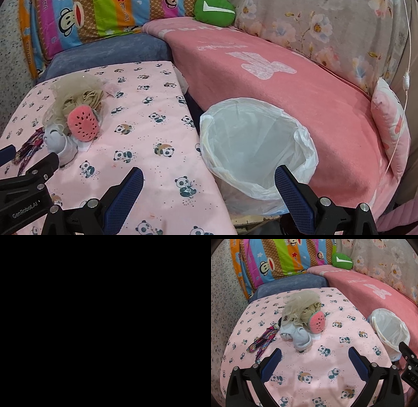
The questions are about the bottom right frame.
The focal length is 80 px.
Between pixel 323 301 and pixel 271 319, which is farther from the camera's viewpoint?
pixel 323 301

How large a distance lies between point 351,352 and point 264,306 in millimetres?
486

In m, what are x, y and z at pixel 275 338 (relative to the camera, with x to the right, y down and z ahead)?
(-0.131, 0.054, 0.258)

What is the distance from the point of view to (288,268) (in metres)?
0.828

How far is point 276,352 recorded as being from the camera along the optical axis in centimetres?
9.4

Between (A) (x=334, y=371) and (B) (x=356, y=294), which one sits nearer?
(A) (x=334, y=371)

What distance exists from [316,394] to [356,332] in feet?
0.750

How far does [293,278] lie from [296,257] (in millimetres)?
316

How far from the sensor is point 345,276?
0.644 metres

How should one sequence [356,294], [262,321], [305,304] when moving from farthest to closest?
[356,294] > [262,321] > [305,304]

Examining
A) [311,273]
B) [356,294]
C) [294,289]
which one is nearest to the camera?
[356,294]

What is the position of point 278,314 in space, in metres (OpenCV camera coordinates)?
(-0.159, -0.038, 0.343)

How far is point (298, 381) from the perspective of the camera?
0.161m

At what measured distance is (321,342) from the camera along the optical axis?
24.4 centimetres

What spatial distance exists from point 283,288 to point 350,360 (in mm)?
695

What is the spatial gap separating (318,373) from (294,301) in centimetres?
19.9

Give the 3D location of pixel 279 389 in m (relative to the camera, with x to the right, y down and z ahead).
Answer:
(-0.087, 0.165, 0.142)

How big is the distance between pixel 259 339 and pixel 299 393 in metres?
0.207

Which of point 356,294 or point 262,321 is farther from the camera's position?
point 356,294

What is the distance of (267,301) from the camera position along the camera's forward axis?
45.4 centimetres

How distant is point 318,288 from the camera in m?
0.532

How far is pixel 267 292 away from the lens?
57.6 cm

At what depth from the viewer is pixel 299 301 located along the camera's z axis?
218 millimetres
